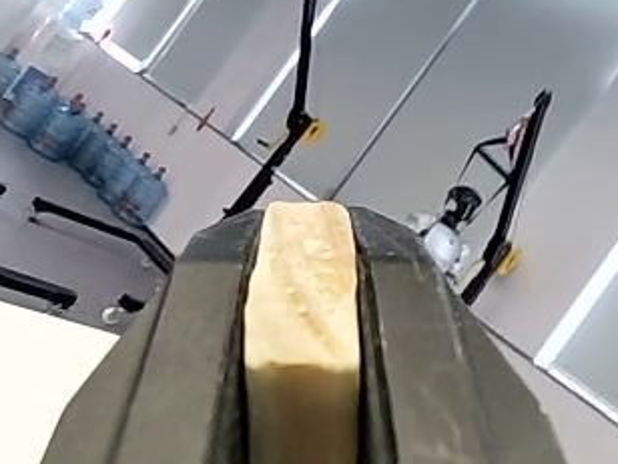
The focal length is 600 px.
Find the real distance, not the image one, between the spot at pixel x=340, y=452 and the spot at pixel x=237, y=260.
about 2.5 cm
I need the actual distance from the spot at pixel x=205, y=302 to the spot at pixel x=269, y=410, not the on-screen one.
about 1.4 cm
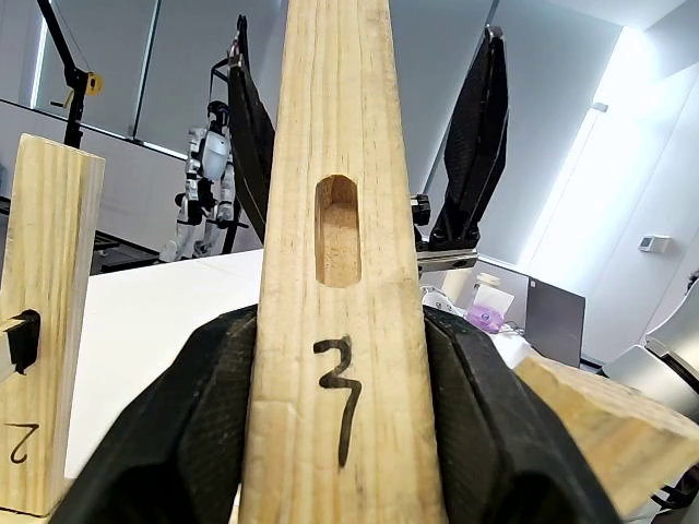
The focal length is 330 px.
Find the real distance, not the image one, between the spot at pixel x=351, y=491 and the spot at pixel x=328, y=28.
about 14.2 cm
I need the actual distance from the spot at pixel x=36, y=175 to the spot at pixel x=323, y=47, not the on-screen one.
about 17.0 cm
